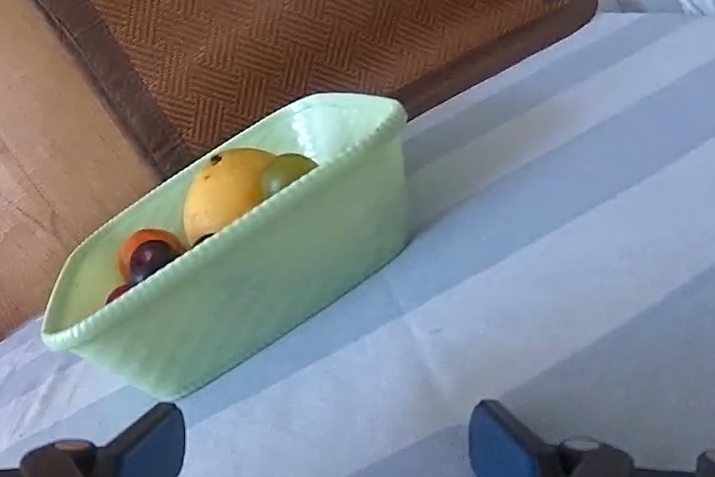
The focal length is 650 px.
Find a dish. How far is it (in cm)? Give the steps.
Location: (253, 295)
Edge pixels: (78, 356), (404, 138)
Size in pixels = √((404 - 78)² + (356 - 138)²) = 392 px
Real size ≈ 14.9 cm
Depth = focal length · real size / size in pixels = 650 · 14.9 / 392 = 24.7 cm
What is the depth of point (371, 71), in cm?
51.2
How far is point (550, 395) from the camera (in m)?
0.159
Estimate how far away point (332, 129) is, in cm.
34.9
